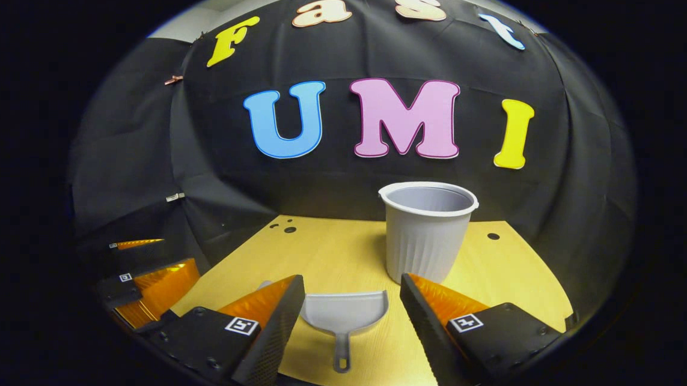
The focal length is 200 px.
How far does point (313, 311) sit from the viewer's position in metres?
0.348

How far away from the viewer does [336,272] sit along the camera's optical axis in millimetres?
515

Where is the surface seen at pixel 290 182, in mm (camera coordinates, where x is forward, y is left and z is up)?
(777, 223, 49)

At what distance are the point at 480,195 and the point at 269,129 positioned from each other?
2.872 ft

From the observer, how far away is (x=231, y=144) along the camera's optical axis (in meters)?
0.736

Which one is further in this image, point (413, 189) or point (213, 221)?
point (213, 221)

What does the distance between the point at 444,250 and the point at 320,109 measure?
61.1cm

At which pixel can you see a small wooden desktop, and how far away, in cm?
[334, 245], 67.1 cm

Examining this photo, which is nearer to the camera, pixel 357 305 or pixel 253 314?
pixel 253 314

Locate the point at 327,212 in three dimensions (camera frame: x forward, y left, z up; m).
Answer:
(0.822, 0.067, -0.094)

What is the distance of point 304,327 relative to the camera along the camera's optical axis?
0.308 meters

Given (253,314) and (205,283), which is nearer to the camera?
(253,314)

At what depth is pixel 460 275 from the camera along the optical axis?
413mm

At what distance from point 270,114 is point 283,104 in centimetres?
7.2

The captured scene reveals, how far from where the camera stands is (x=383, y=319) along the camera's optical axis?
320mm

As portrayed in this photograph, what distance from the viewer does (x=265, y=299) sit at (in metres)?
0.099

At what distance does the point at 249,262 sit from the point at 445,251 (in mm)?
595

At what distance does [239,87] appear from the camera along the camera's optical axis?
1.968 ft
